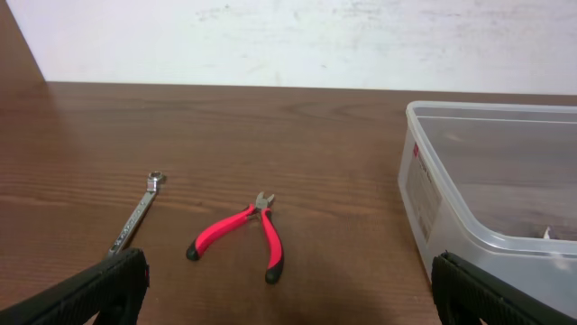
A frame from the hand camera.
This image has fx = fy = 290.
From the tips of the fingers, how far forward along the approach axis is the silver wrench?
228 millimeters
Is the gripper to the left of the container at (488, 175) in the image? Write 1 for yes and 0 for no.
1
Would the gripper have to move left or right to meet the silver wrench?
left
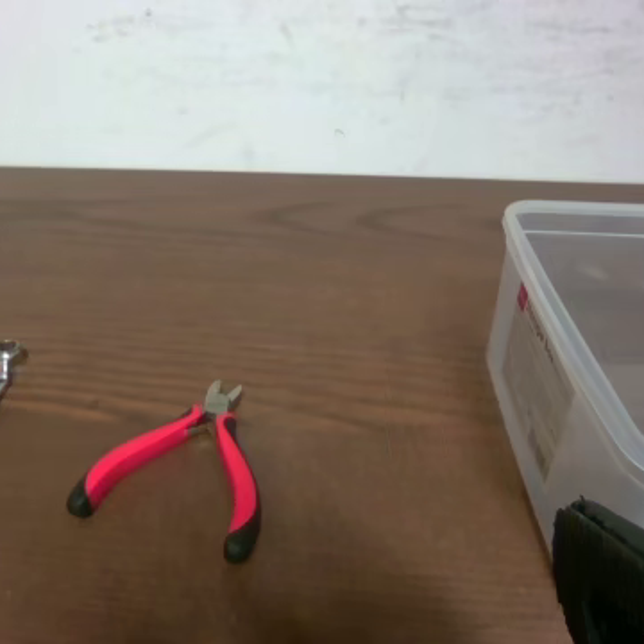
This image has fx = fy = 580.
From the tips of the fingers, how far forward along the approach axis is the silver wrench?
229 millimeters
Is the gripper to the left of the silver wrench in the image? Write 1 for yes and 0 for no.
0
